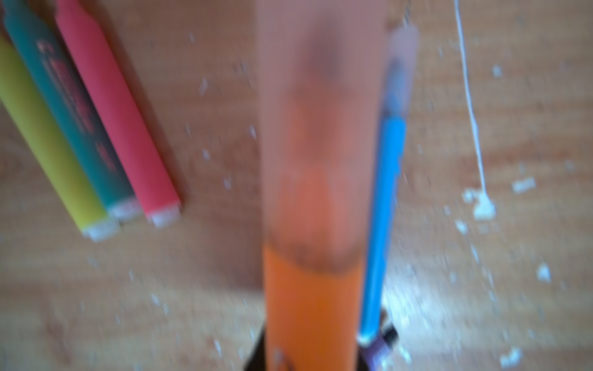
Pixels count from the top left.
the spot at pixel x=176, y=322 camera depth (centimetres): 11.6
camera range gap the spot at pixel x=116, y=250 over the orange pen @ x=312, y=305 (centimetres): 5.1
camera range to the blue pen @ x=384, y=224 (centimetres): 9.1
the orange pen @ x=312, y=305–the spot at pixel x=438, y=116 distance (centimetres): 9.8
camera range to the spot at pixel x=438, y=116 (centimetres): 10.1
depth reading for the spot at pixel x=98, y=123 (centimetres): 10.2
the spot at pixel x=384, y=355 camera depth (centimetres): 10.5
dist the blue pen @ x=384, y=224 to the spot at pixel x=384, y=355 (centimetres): 6.6
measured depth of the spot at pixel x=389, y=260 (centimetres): 10.8
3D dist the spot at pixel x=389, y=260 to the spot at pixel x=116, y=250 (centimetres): 14.9
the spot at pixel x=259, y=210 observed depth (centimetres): 10.9
